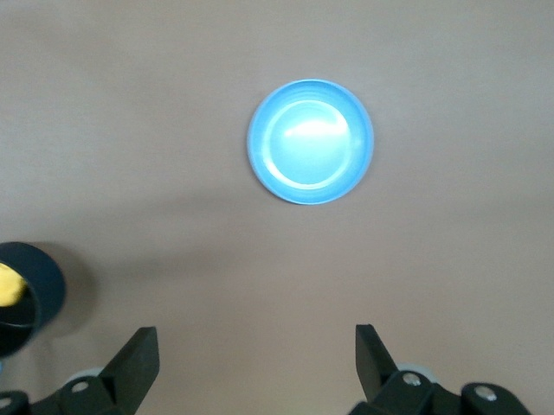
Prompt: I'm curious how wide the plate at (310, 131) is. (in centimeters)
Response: 20.1 cm.

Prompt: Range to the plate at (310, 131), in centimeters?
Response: 54.5 cm.

